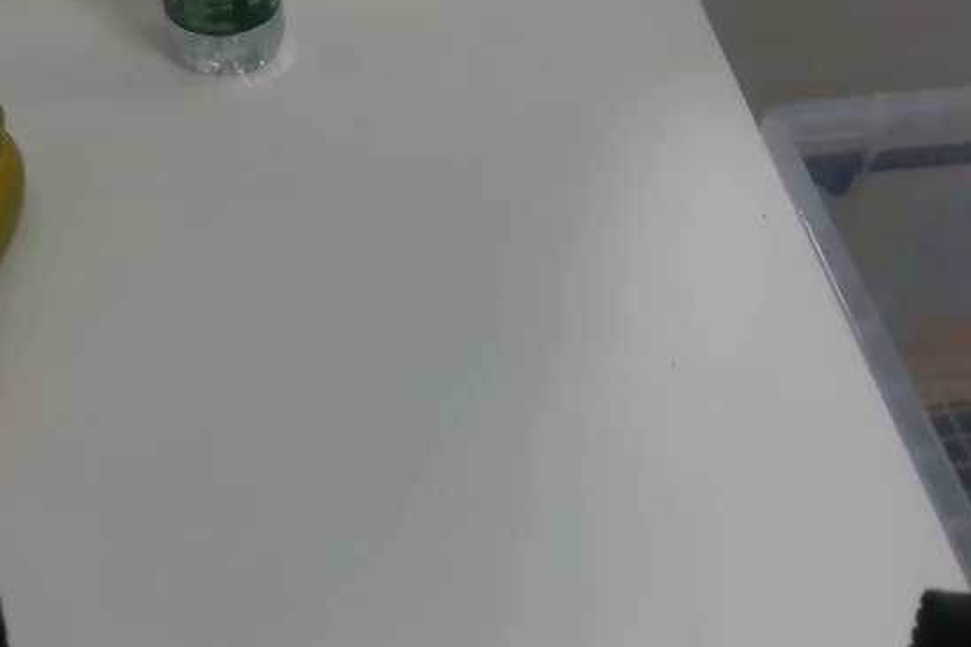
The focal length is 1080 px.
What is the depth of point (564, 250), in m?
0.507
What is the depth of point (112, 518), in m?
0.417
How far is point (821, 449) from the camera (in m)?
0.443
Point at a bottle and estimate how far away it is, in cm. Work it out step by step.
Location: (229, 22)
Opposite edges: (170, 24), (284, 24)
Size in the image = 284 - 170 = 114 px
Physical size ≈ 5.7 cm
Distance = focal length · physical size / size in the image = 1080 · 5.7 / 114 = 54.0 cm
